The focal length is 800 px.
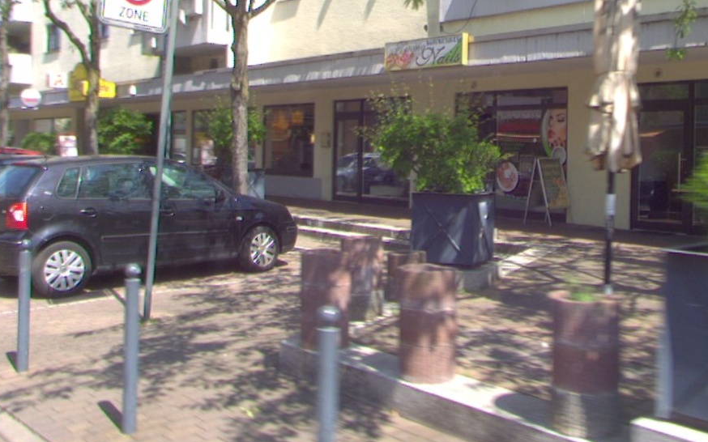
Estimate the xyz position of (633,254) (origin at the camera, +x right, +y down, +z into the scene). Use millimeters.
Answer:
(3611, 429, 10073)

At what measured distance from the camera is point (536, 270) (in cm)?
855

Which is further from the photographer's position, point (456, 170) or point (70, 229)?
point (70, 229)

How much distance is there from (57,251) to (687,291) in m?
6.50

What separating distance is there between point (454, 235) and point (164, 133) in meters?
24.7

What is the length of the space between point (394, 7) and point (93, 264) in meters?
10.5

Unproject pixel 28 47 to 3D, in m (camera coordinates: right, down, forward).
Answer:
(-17.03, -8.86, 43.07)

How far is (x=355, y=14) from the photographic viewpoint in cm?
1881

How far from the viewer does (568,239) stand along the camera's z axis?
1169 cm

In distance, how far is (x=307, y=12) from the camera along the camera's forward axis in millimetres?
20367

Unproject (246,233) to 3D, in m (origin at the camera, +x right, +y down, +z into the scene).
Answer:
(-1.33, 0.14, 10.31)

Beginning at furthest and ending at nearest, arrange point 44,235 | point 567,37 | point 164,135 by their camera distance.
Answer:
point 164,135, point 567,37, point 44,235

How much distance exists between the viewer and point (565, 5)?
546 inches

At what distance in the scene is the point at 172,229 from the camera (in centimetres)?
962

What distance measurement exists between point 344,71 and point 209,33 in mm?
6799

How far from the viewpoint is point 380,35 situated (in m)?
18.1

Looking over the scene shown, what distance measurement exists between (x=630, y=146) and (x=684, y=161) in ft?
23.2

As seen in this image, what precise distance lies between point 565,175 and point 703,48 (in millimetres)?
4588

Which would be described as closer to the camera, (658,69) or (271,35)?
(658,69)

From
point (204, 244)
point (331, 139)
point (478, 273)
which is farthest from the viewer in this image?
point (331, 139)

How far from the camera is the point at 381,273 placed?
643 cm

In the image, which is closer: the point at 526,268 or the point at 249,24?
the point at 526,268

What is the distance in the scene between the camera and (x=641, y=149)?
5.81m
